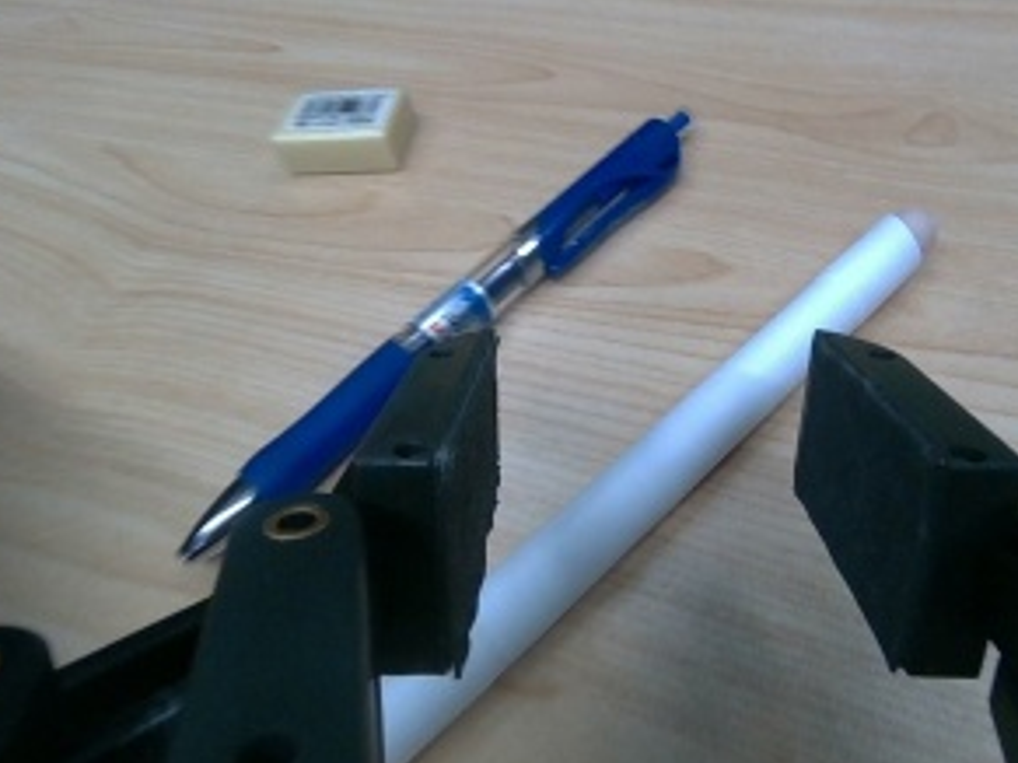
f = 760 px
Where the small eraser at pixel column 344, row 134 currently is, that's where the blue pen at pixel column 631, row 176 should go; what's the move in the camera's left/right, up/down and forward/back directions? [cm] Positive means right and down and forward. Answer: [-7.3, -1.6, 1.9]
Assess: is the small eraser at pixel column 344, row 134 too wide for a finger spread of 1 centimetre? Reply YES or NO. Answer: YES.
